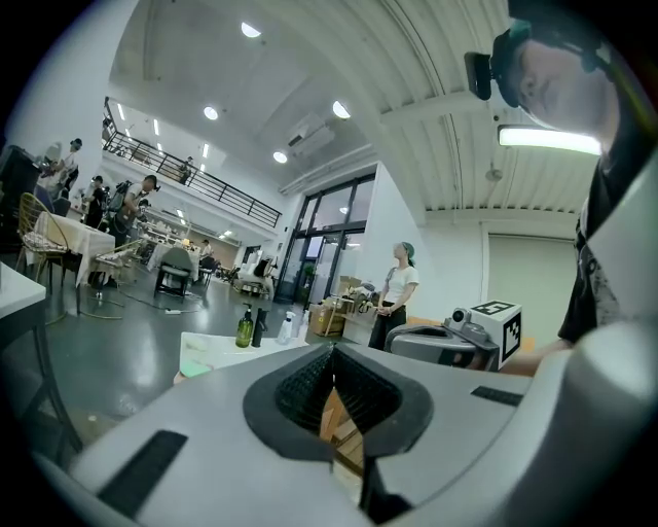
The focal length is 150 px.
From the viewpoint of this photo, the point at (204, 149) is 14.1 feet away.
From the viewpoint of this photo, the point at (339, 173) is 15.5 feet away.
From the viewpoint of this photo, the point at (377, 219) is 10.8 feet away.
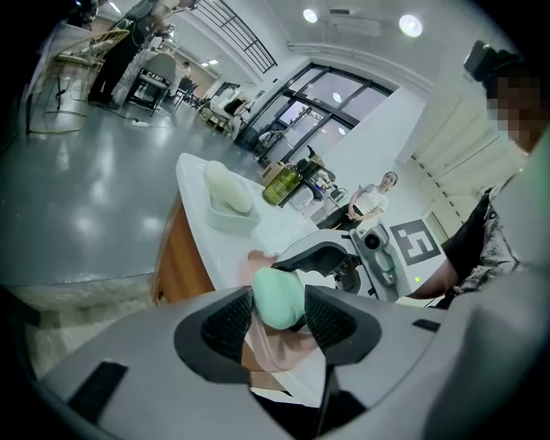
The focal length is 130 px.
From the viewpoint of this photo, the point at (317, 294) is 0.3 feet away.
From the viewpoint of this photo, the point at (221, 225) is 0.6 feet away.
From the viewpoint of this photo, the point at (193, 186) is 0.6 feet away.
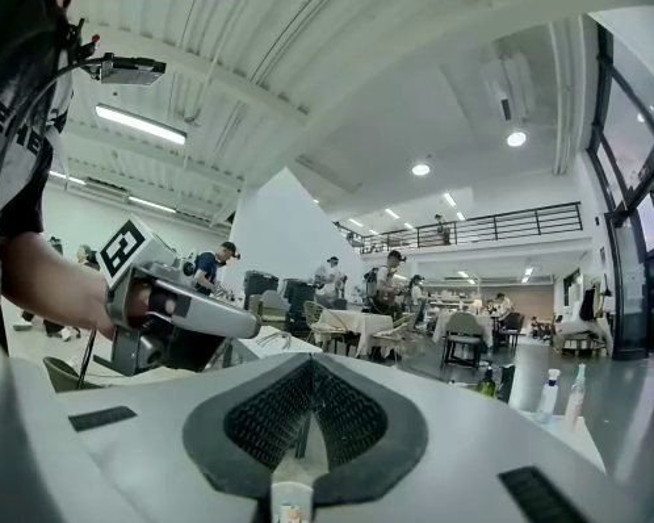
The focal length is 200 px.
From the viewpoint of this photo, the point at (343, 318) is 7.2 feet away.
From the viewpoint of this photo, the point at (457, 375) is 6.8 feet away.
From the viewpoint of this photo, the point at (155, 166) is 9.0 feet away.
